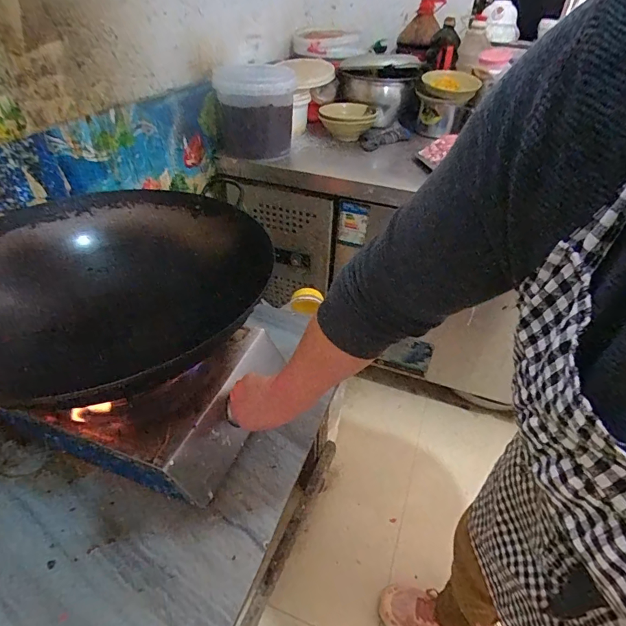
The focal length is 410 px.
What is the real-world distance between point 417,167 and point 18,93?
85.9 cm

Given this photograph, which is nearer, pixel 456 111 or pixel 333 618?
pixel 333 618

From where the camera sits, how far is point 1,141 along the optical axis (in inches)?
26.08

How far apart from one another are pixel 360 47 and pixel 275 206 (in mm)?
719

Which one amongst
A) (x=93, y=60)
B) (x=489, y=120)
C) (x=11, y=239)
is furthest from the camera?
(x=93, y=60)

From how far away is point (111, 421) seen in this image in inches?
22.79

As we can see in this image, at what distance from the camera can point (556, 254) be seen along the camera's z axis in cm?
21.5

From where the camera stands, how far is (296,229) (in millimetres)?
1171

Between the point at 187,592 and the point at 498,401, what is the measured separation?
1.073 meters

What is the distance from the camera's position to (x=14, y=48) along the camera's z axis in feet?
2.112

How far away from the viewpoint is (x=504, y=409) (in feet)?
4.322

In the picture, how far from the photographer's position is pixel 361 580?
1034mm

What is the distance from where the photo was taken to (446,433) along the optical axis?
1.365 m

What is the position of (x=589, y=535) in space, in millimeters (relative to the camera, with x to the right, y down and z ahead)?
(151, 122, 222)

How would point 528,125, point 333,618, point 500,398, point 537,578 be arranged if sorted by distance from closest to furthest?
point 528,125, point 537,578, point 333,618, point 500,398

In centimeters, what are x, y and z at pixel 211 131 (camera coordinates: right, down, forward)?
(-27.0, -48.1, 107.4)

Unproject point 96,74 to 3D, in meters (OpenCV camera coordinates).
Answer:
(-0.427, -0.470, 0.800)

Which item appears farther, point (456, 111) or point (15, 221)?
point (456, 111)

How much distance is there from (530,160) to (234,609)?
0.574m

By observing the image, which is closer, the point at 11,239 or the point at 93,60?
the point at 11,239

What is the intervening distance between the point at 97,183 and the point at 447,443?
1.236 m

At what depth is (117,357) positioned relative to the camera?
720 mm

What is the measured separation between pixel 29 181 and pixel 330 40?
43.28 inches
